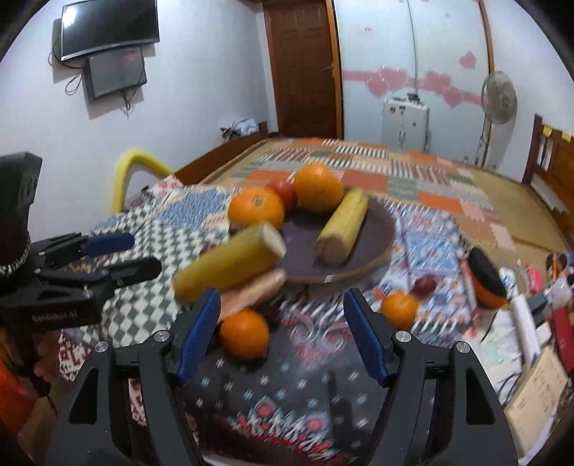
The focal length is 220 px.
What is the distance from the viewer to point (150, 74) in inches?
39.03

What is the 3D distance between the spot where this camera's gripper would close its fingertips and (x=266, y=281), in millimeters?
34

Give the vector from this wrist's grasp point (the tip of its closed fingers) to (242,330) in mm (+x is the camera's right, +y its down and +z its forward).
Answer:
(-27, 26, 12)

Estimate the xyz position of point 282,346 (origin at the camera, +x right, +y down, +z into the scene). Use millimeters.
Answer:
(2, 86, 161)

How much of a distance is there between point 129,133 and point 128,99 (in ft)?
0.77

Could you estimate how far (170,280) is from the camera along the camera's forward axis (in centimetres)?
23.3

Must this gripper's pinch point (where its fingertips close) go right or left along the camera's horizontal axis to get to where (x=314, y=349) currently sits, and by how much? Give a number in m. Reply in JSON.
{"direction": "right", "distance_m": 0.026}

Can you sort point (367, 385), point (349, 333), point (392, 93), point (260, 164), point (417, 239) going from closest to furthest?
point (367, 385), point (349, 333), point (417, 239), point (260, 164), point (392, 93)

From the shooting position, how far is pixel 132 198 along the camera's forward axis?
1.18m

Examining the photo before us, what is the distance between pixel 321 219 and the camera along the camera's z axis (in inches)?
10.94

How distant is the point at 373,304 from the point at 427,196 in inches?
27.34

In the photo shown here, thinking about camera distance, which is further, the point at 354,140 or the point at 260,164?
the point at 354,140

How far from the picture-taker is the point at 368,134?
1.82 meters

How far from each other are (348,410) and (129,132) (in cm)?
155.2

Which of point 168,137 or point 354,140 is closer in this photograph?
point 168,137

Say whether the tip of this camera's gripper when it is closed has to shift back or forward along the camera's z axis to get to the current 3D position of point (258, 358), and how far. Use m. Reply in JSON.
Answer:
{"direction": "forward", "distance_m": 0.025}

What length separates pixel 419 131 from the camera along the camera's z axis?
1.28 meters

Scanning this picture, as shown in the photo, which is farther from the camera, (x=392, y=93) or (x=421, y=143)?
(x=392, y=93)

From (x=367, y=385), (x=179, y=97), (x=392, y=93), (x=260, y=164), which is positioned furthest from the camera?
(x=392, y=93)

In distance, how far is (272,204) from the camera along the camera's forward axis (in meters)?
0.24

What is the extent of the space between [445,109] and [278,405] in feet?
7.42

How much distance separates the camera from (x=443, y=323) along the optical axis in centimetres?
15.1

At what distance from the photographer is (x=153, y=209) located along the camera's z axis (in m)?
0.40

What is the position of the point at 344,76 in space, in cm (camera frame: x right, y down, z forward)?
(58.7, -147.7, 156.7)

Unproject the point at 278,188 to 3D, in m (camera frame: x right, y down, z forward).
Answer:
(-0.002, -0.062, 0.273)

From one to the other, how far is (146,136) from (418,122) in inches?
75.34

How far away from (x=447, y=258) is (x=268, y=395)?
238 millimetres
